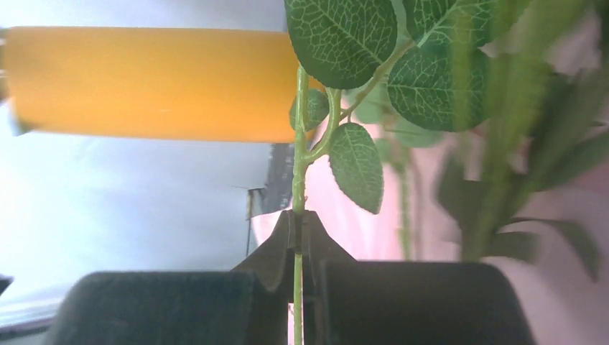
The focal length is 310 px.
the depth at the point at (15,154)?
Approximately 20.9 in.
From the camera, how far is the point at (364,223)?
Approximately 10.6 in.
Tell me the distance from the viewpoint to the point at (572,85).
Approximately 4.3 in.
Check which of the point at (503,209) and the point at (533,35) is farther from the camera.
The point at (503,209).
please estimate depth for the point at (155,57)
Approximately 10.4 in.
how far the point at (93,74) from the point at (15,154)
Approximately 17.0 in.
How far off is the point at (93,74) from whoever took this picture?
Approximately 9.9 in.
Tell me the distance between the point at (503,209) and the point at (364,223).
Approximately 5.5 in.
